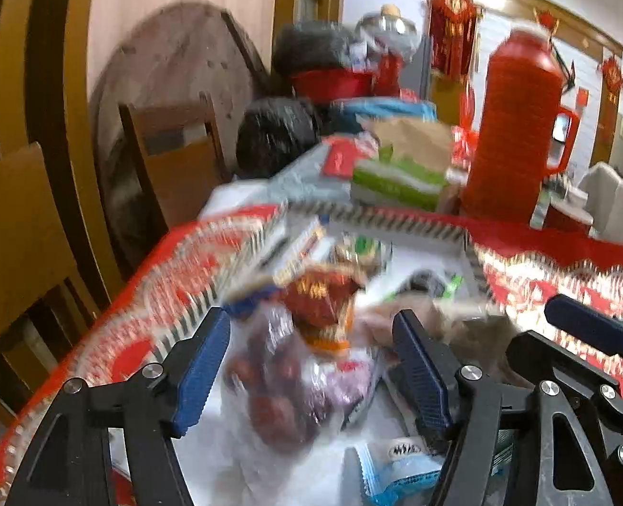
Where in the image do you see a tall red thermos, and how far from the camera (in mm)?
[519,132], 304 mm

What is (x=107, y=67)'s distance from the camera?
0.533 metres

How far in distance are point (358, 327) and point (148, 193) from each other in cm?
62.3

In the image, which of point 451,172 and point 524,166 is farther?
point 451,172

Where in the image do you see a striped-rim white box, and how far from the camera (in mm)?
[410, 218], 331 mm

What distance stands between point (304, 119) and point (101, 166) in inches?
26.98

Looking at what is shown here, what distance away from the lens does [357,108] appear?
1.181 meters

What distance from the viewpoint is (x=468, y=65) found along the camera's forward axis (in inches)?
84.38

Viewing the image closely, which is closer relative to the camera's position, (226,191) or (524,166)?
(524,166)

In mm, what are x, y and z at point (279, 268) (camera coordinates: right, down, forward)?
(-22, 11, 203)

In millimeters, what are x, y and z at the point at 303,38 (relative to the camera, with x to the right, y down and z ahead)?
(-40, -1032, 1147)

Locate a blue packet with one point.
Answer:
[390,480]

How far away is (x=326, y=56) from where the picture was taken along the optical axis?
3.695ft

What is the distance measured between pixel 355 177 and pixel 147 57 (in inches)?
29.38

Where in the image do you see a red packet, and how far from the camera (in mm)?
(319, 299), 169 mm

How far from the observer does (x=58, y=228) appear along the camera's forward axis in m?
0.414

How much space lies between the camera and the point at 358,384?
152 millimetres

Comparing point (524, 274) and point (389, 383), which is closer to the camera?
point (389, 383)

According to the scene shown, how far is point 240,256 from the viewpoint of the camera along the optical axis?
252 millimetres

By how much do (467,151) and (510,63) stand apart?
27.7 centimetres

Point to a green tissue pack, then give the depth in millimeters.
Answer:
[400, 180], 405 millimeters

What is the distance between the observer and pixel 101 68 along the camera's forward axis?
0.521 m
